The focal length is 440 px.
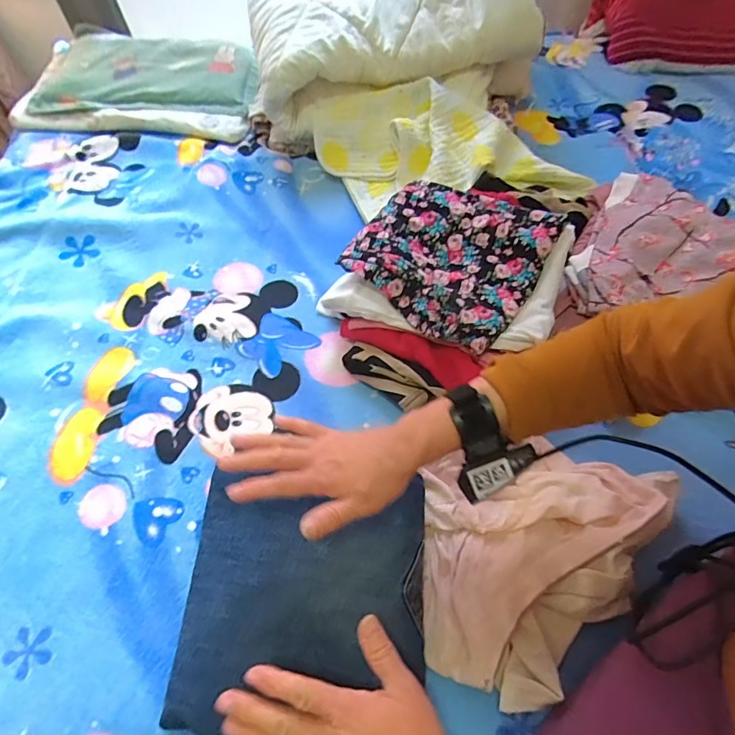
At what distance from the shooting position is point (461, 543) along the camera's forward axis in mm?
464

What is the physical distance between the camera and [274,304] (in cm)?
68.1

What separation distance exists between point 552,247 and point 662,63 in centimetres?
81.6

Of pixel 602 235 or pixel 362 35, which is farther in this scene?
pixel 362 35

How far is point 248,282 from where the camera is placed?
705mm

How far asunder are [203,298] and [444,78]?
59.9 cm

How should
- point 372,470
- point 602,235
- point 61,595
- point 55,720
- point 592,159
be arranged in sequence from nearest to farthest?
1. point 372,470
2. point 55,720
3. point 61,595
4. point 602,235
5. point 592,159

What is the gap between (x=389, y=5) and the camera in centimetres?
77.7

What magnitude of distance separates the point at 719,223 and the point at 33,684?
0.956 m

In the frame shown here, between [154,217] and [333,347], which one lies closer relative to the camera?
[333,347]

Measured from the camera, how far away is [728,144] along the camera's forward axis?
866mm

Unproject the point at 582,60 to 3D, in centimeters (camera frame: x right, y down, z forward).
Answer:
(52.7, -74.8, 105.5)

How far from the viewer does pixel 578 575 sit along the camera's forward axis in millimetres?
424

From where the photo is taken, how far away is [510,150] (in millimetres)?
771

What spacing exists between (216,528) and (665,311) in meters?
0.449

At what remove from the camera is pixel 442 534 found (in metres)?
0.475

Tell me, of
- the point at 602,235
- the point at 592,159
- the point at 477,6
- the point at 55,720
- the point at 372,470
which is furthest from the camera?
the point at 592,159

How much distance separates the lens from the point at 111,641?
1.457ft

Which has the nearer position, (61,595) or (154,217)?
(61,595)

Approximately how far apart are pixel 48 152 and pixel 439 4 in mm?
791

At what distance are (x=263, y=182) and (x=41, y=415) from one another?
521 millimetres

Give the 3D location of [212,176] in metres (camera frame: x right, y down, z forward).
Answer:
(-0.284, -0.353, 0.821)

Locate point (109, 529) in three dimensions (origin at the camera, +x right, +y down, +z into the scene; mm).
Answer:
(-295, 186, 509)
